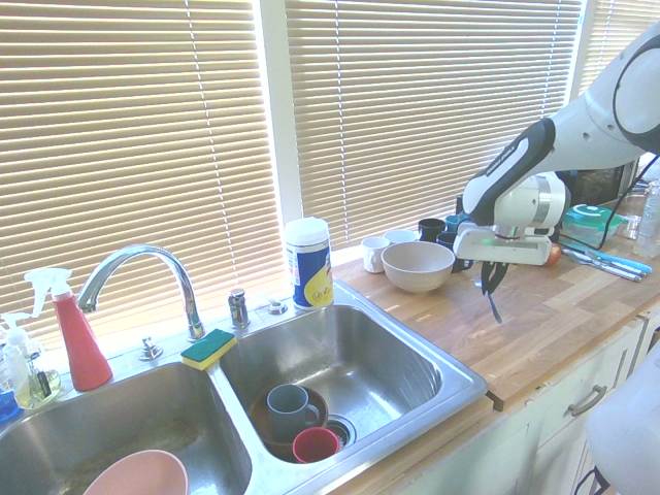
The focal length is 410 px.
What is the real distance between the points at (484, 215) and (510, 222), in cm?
5.4
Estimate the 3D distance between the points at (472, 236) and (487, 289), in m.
0.149
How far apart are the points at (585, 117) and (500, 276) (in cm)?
47.3
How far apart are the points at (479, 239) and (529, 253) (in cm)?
11.3
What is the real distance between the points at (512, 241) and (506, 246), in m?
0.015
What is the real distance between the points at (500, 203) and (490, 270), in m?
0.261
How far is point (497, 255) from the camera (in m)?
0.880
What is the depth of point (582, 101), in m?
0.514
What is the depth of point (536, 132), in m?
0.561
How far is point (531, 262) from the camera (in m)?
0.882
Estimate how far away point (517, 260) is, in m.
0.882
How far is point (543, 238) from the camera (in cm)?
84.2
